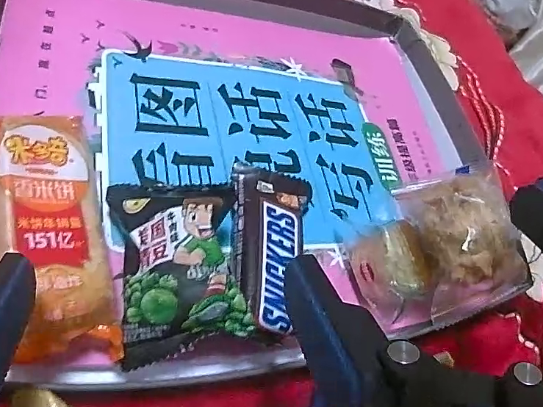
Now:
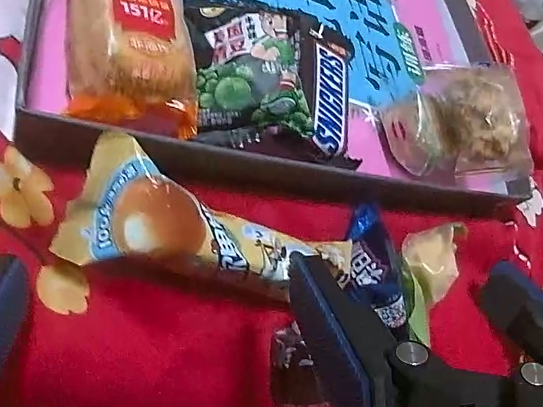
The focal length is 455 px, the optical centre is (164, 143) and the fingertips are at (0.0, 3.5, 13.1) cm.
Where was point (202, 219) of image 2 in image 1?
out of view
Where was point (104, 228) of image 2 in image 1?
out of view
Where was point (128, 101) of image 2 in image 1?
[47, 339]
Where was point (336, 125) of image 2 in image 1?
[286, 300]
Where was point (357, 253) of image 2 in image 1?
out of view
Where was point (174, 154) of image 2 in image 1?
[98, 389]
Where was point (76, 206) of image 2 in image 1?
out of view
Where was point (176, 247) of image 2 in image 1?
out of view
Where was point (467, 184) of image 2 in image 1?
[448, 317]
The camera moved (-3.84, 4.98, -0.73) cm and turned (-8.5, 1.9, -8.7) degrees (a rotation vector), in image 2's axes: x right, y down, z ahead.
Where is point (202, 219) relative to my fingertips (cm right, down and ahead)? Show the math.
Same point in image 1: out of view, so can't triangulate
Depth ≈ 12.9 cm
Right of the camera = (x - centre x) · depth / focal length = (202 - 164) · 12.9 / 455 = 1.1 cm
Down from the camera = (y - centre y) · depth / focal length = (219 - 143) · 12.9 / 455 = 2.2 cm
Offset = (right, down, depth) - fingertips = (1.1, 2.2, 12.9) - (0.0, 3.5, 13.1) = (1.1, -1.3, -0.2) cm
Would the fingertips close on that exact spot? maybe
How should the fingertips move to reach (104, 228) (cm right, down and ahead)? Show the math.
Same point in image 1: out of view, so can't triangulate
Depth ≈ 12.3 cm
Right of the camera = (x - centre x) · depth / focal length = (104 - 164) · 12.3 / 455 = -1.6 cm
Down from the camera = (y - centre y) · depth / focal length = (228 - 143) · 12.3 / 455 = 2.3 cm
Offset = (right, down, depth) - fingertips = (-1.6, 2.3, 12.3) - (0.0, 3.5, 13.1) = (-1.6, -1.2, -0.8) cm
Would the fingertips close on that exact spot? maybe
